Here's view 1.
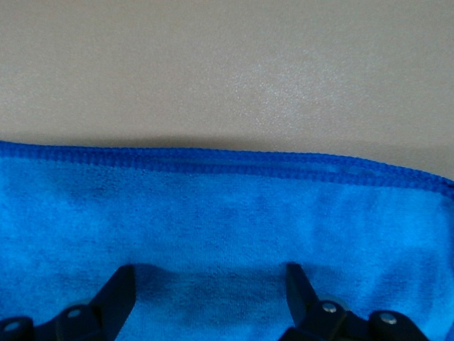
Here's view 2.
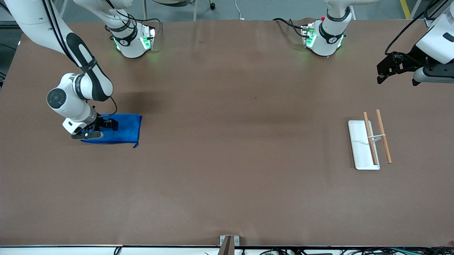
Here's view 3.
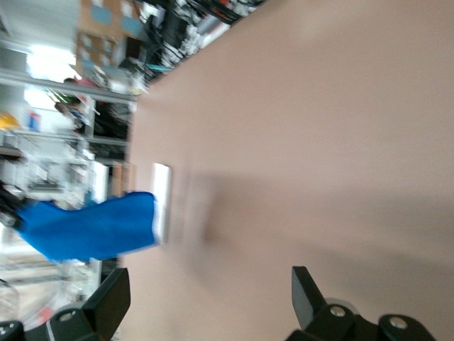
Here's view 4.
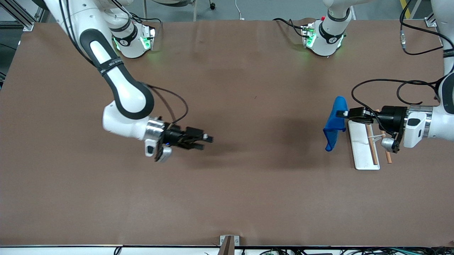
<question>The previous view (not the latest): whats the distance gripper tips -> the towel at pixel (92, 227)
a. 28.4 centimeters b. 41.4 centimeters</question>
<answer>b.</answer>
